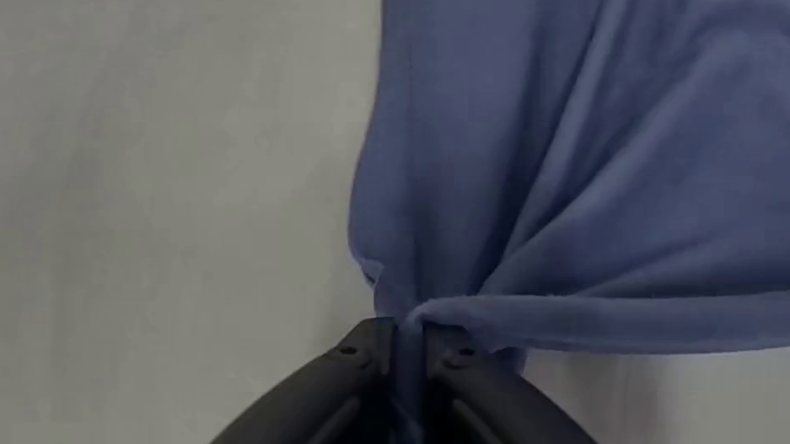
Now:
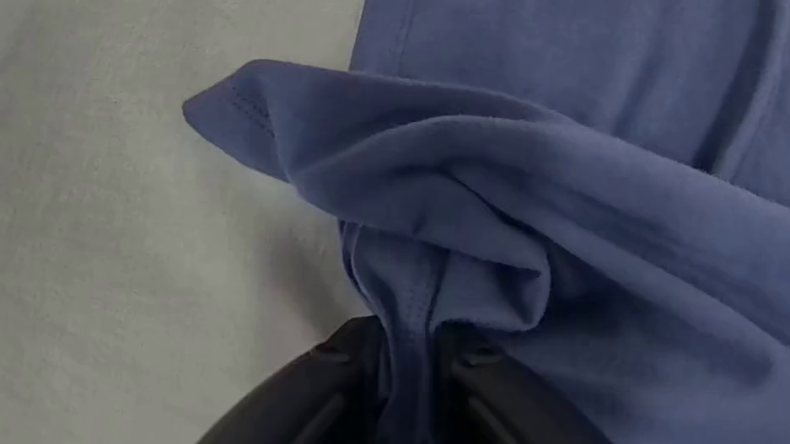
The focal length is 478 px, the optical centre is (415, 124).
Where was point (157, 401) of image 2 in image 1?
[227, 263]
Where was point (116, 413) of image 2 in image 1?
[194, 280]
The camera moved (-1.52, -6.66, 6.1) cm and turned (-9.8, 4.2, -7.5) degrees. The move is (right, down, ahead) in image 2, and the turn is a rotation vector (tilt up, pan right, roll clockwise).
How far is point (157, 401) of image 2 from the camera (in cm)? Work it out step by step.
In image 1: (227, 263)
Lens distortion: too large to triangulate
Depth ≈ 11.1 cm
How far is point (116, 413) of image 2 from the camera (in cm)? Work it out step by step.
In image 1: (194, 280)
Lens distortion: too large to triangulate
Depth ≈ 10.8 cm
